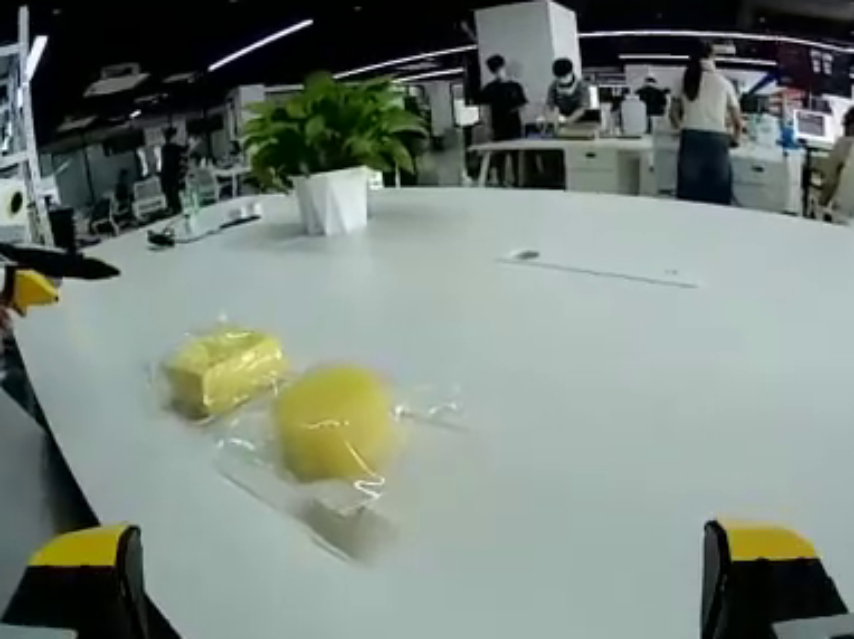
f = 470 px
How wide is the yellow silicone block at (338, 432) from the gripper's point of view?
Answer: ~2.9 in
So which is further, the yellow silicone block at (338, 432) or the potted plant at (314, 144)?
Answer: the potted plant
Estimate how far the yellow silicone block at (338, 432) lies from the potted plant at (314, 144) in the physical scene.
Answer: ~27.0 in
